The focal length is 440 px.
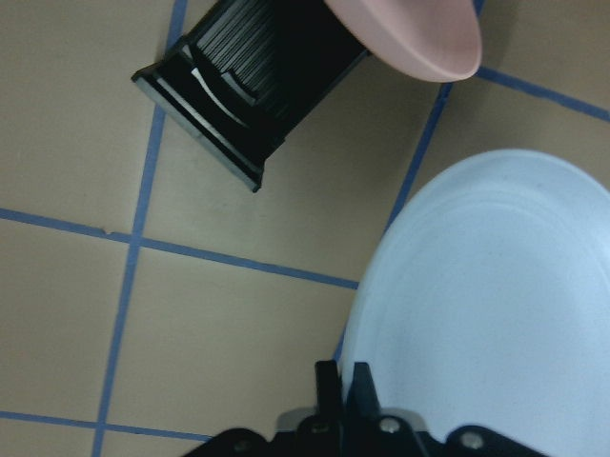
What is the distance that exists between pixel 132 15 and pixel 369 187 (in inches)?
9.98

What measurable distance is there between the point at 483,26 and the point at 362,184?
0.176 meters

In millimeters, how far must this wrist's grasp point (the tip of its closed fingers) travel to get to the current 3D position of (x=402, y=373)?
55

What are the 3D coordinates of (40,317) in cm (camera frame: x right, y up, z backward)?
(-27.0, -8.8, -44.6)

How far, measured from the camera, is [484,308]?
0.221 metres

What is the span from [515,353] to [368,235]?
0.804ft

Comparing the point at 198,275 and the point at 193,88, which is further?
the point at 198,275

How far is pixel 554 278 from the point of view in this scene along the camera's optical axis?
0.231 metres

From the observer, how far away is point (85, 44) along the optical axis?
355 mm

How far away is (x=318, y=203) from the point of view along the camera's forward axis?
438 millimetres

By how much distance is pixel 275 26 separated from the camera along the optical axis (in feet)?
1.141

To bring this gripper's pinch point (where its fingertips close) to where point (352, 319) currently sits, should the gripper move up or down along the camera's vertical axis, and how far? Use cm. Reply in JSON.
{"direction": "up", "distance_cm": 2.0}

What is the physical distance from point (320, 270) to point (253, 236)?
0.082m

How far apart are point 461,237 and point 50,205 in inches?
14.33

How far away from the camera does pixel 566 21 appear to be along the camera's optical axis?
1.315ft

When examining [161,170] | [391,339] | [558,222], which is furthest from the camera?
[161,170]

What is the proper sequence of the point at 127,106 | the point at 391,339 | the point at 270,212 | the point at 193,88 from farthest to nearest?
the point at 270,212
the point at 127,106
the point at 193,88
the point at 391,339

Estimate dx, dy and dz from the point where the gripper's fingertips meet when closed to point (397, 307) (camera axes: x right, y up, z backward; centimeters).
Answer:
(3.0, 2.2, -4.5)

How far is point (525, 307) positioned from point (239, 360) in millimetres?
349

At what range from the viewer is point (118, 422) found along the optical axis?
51.2 cm

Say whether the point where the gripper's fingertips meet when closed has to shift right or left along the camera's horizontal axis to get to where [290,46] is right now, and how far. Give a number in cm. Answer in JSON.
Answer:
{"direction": "left", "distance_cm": 2.6}

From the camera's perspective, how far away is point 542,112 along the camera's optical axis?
1.421ft

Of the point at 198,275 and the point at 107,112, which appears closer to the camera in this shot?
the point at 107,112

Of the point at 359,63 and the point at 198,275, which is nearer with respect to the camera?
the point at 359,63

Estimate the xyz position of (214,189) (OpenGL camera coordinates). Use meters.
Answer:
(-0.088, 0.038, -0.418)

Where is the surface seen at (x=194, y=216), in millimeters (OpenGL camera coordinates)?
(-109, 13, -426)

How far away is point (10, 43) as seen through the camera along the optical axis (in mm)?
348
